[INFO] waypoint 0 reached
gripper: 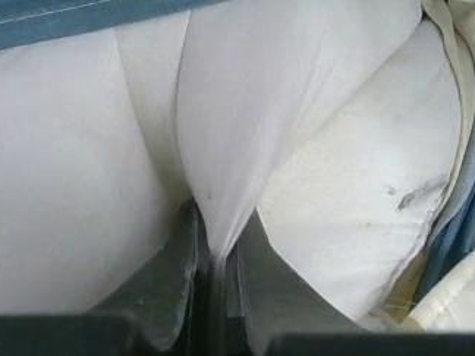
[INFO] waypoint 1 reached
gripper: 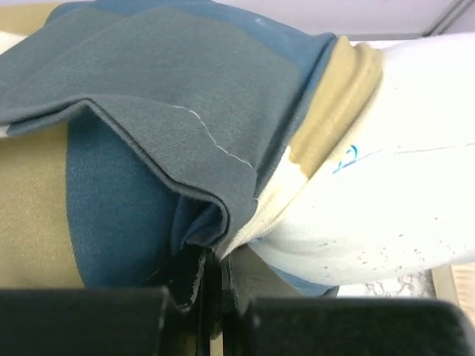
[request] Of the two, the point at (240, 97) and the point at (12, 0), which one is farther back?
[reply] the point at (12, 0)
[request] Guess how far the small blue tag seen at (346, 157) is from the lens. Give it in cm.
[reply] 12 cm
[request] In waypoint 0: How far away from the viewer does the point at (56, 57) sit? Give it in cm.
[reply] 15 cm
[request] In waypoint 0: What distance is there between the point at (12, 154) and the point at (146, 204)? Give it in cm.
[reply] 4 cm
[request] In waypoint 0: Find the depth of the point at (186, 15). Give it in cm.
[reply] 16 cm
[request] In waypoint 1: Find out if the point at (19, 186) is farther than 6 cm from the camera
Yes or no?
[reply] yes
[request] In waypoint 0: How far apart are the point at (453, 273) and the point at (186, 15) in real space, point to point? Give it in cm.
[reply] 14 cm
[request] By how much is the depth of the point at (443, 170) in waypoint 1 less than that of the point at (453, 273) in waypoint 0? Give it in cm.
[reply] 9 cm
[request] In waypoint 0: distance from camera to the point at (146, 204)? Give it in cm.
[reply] 15 cm
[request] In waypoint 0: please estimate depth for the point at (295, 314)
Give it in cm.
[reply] 8 cm
